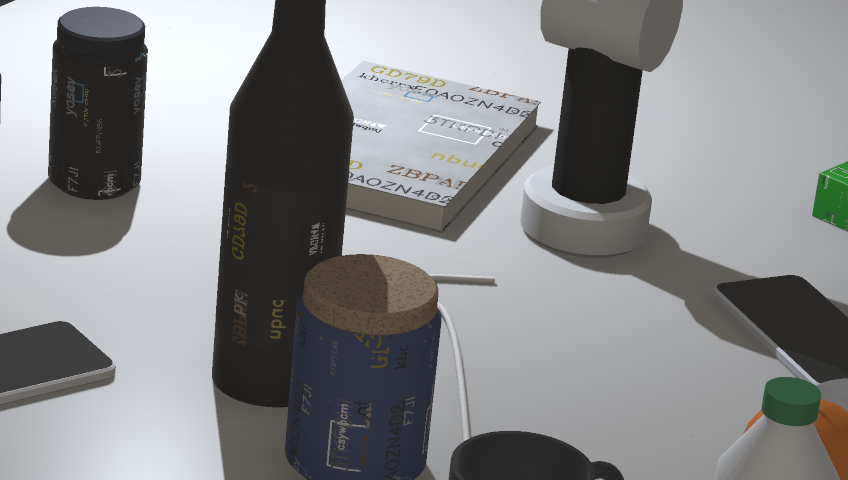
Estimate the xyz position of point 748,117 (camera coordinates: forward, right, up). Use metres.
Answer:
(2.249, 0.261, 0.098)

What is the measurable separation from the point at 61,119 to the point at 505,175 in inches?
13.54

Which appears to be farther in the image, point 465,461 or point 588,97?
point 588,97

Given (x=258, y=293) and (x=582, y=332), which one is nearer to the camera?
(x=258, y=293)

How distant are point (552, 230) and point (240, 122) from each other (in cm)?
36.7

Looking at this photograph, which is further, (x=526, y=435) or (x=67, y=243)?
(x=67, y=243)

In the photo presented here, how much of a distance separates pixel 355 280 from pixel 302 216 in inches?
2.76

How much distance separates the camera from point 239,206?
5.603 feet

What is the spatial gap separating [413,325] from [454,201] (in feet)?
1.31

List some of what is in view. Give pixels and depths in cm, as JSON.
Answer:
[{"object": "phone", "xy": [791, 324], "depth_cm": 190.8}, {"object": "book", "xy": [427, 143], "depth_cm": 209.1}]

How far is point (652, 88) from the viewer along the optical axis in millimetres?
2285

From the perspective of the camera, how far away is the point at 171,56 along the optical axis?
2.25 meters

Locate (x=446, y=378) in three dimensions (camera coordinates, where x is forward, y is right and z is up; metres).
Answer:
(1.811, 0.015, -0.090)

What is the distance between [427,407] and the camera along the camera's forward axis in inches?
65.66

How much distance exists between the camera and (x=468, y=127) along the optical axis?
212.5 centimetres

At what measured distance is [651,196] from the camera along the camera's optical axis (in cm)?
209.5

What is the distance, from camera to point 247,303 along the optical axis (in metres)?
1.73

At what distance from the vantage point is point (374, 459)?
1.66 meters
